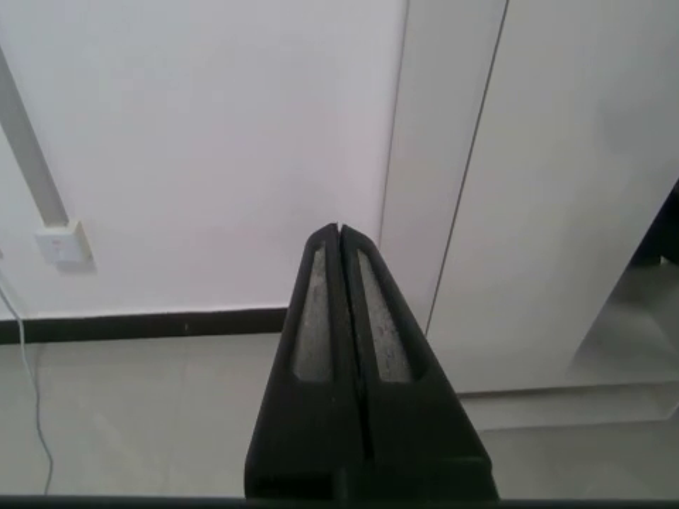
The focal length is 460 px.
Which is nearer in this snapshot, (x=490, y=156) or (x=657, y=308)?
(x=490, y=156)

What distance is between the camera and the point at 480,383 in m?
0.66

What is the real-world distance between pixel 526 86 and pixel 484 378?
0.41m

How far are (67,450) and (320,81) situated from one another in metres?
0.66

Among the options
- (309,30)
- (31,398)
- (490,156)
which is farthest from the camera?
(31,398)

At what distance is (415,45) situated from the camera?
531 millimetres

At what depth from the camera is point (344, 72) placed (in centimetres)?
60.0

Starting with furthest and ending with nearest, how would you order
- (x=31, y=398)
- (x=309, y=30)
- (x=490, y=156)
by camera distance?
1. (x=31, y=398)
2. (x=309, y=30)
3. (x=490, y=156)

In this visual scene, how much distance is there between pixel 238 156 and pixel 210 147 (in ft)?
0.13

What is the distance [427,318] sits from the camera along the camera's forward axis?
1.812ft

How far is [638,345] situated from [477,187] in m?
0.49

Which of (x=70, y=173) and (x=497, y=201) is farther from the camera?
(x=70, y=173)

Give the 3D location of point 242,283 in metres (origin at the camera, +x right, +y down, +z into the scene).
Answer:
(-0.168, 0.050, 0.783)

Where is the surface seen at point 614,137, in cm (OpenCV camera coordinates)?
(24.3, -10.3, 43.1)

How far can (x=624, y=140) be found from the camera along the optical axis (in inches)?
17.13

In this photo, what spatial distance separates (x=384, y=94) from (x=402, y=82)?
0.141 feet

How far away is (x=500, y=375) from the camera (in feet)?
2.14

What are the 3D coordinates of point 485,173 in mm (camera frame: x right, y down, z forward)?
(130, -73, 428)

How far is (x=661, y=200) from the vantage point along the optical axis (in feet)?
1.59

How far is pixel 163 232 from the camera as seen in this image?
0.70m

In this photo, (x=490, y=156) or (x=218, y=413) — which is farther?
(x=218, y=413)

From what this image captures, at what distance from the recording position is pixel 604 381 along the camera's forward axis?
696 millimetres

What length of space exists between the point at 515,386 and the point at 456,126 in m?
0.43
